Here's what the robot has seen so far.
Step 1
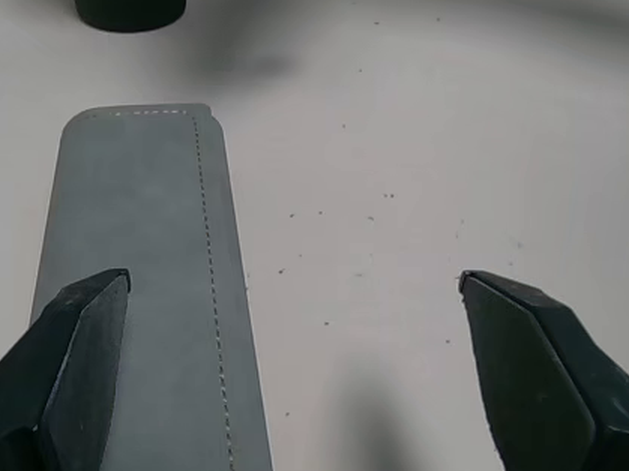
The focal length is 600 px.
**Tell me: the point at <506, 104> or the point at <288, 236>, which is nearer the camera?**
point at <288, 236>

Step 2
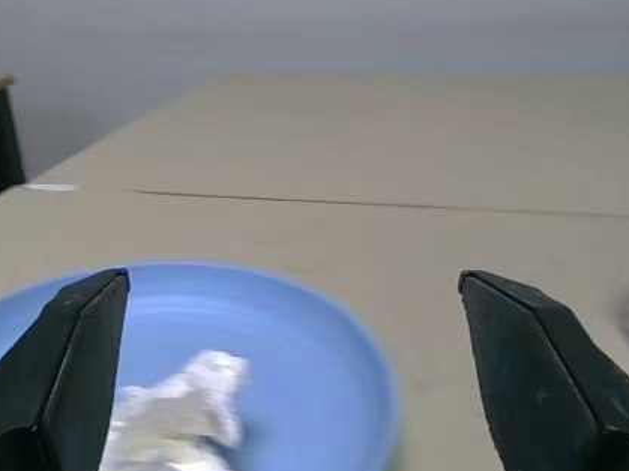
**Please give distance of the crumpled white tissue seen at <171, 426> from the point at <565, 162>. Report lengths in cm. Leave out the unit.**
47.8

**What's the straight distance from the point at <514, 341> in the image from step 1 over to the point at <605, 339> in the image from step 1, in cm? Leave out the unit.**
10.1

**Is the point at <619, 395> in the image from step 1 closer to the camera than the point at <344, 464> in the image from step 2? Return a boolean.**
True

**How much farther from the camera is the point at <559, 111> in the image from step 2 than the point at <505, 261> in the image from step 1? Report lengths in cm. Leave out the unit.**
52.2

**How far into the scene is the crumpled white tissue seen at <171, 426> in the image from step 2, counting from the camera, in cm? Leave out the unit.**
16.7

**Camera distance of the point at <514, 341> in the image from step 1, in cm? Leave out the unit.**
10.4

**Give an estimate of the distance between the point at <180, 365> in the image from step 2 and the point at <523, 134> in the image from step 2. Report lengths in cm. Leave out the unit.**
49.9

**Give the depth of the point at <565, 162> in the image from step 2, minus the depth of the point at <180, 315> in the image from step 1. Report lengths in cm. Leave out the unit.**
40.2

